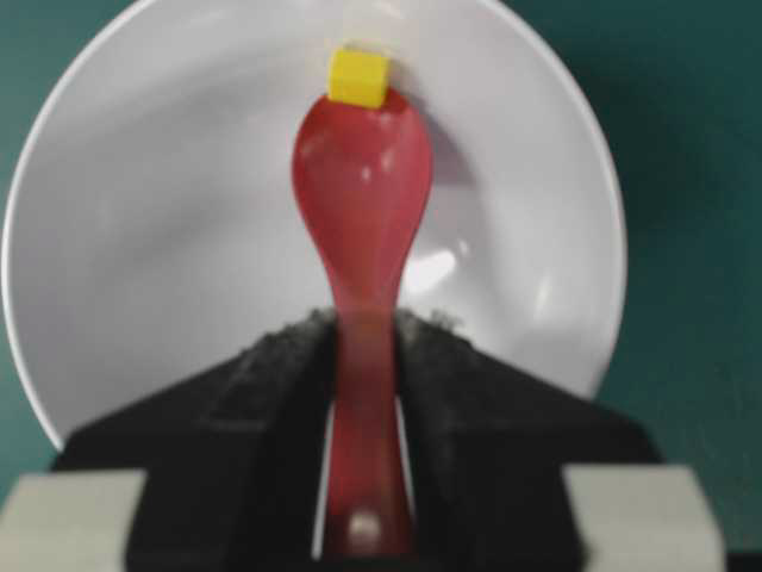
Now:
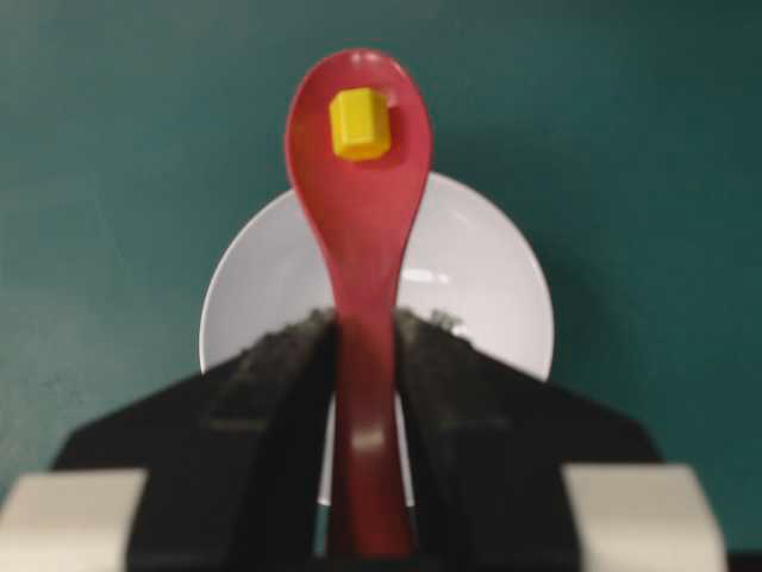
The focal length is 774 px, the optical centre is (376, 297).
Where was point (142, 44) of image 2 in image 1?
out of view
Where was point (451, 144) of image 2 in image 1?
out of view
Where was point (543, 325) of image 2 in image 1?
[601, 222]
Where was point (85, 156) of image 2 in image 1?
out of view
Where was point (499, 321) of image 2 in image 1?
[520, 202]
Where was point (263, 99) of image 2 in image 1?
out of view
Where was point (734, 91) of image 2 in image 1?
out of view
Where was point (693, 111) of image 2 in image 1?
out of view
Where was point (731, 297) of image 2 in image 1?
out of view
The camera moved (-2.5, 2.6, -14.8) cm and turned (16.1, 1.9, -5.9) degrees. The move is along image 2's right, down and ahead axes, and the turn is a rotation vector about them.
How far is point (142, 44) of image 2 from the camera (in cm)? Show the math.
In image 1: out of view, so can't triangulate
Depth by eye ≈ 45.7 cm
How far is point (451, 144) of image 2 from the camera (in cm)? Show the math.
In image 1: out of view, so can't triangulate
Depth by eye ≈ 41.9 cm
